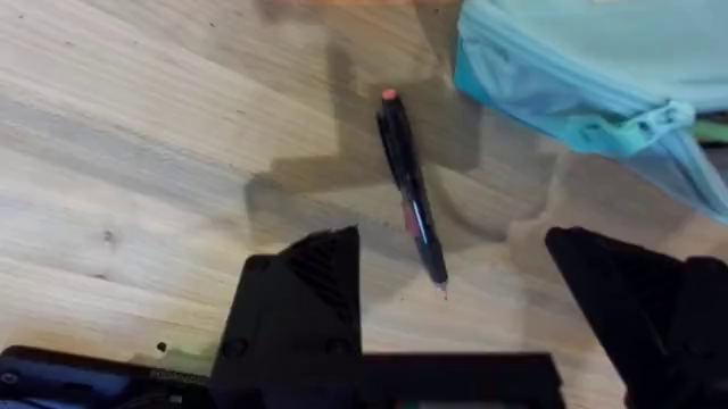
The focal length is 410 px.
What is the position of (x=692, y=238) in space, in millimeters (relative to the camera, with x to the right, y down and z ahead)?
(249, 22, 311)

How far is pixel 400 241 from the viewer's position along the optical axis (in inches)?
10.27

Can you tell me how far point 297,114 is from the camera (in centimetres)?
21.3

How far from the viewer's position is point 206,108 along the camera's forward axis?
0.667 feet

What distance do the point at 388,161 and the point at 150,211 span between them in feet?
0.429

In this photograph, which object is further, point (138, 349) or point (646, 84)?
point (138, 349)

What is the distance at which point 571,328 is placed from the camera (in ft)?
1.085

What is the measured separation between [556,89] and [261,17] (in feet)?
0.432

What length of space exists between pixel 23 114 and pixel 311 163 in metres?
0.134

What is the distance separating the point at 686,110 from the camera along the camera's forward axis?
0.452 ft

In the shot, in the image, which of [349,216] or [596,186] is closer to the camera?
[349,216]

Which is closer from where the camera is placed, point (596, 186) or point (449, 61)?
point (449, 61)

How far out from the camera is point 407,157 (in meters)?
0.227

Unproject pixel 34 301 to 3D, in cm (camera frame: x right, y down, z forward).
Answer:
(-18.2, 5.2, 23.1)

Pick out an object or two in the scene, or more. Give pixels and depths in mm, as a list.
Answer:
- dark pen (410, 193): 240 mm

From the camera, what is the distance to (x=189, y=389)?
27.1 centimetres

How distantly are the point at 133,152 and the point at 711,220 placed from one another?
38.8cm

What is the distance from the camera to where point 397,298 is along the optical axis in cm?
28.1
